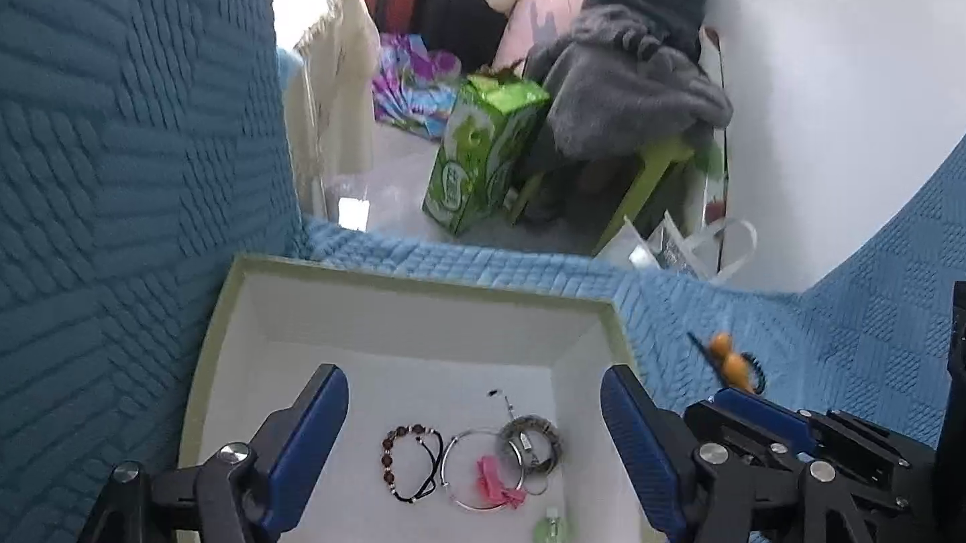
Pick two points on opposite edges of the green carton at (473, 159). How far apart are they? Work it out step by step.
Physical size: about 37.7 cm
Edges: (442, 225), (514, 76)
Size in the image = sqrt((514 - 442)^2 + (225 - 76)^2) = 165 px
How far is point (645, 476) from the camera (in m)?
0.077
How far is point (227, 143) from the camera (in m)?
0.200
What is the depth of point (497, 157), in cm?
85.3
